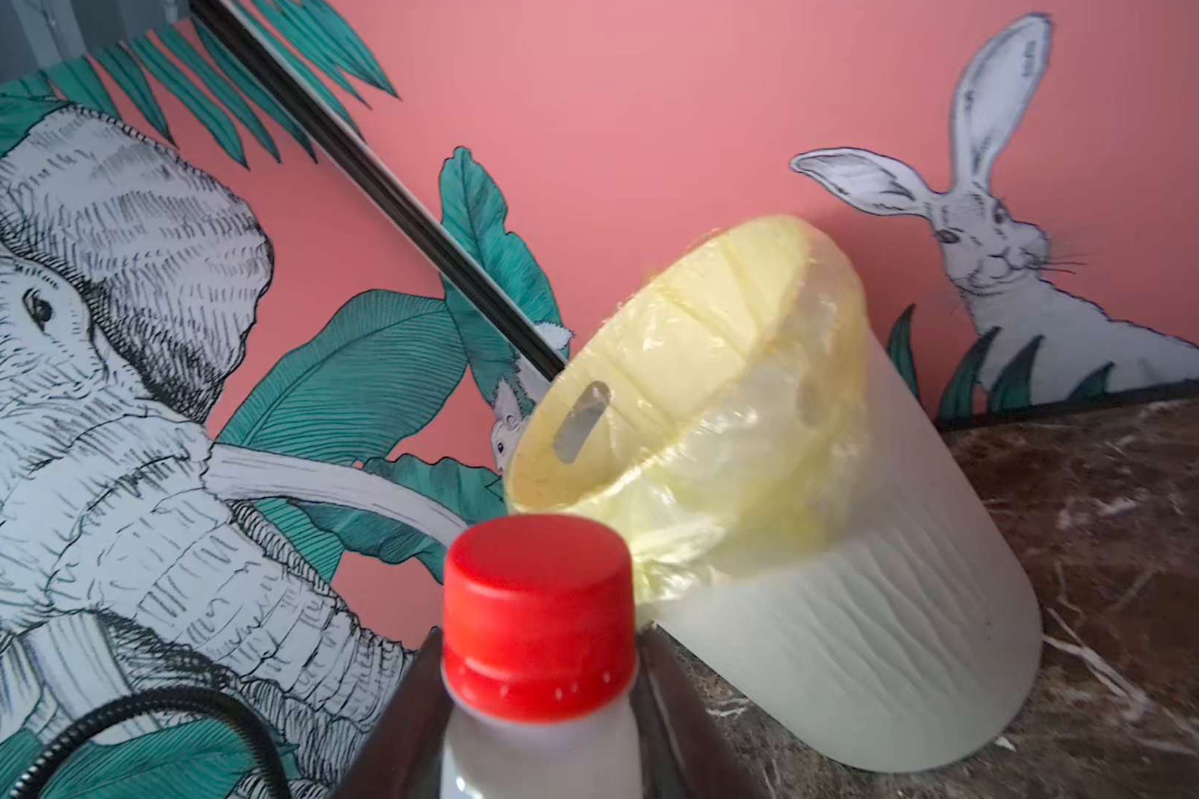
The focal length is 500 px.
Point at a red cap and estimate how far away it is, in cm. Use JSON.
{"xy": [538, 579], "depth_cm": 6.9}
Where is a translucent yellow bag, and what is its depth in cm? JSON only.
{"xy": [719, 459], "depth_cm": 22.8}
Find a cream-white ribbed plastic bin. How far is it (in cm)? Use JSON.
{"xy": [881, 643], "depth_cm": 28.1}
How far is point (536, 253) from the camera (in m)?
0.696
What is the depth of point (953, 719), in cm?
30.3
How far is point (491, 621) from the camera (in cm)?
6.8
